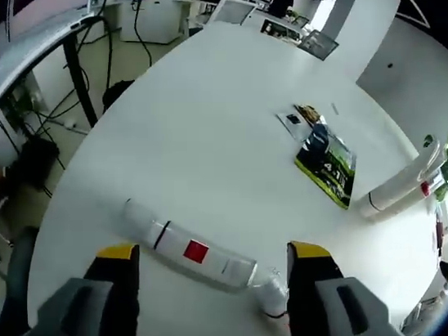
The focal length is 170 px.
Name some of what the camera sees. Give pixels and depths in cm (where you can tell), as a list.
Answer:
- small card (298, 119): 28.4 cm
- potted plant (446, 166)
- tall white bottle (392, 191)
- white table (211, 127): 22.6 cm
- red label (196, 253): 11.9 cm

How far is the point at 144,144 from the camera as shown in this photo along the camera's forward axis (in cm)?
18.8

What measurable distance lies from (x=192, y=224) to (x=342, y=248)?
20.0cm

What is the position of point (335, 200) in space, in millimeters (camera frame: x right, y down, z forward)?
(162, 48, 211)

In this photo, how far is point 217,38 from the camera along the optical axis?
44.8 cm

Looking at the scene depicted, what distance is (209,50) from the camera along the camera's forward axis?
0.371m

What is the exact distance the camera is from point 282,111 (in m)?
0.288

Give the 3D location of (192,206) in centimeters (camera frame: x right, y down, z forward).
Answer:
(-3.1, 3.8, 16.5)

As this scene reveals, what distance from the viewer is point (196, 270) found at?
11.4 centimetres

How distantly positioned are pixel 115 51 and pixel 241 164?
2.717 metres

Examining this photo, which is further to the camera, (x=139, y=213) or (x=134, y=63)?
(x=134, y=63)

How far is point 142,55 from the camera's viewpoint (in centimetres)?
168.6

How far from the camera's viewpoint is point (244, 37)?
1.740ft

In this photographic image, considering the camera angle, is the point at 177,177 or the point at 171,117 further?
the point at 171,117

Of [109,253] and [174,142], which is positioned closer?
[109,253]

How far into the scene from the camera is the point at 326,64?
0.699 m

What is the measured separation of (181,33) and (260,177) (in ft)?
9.400

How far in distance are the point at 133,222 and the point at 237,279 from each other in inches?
4.20
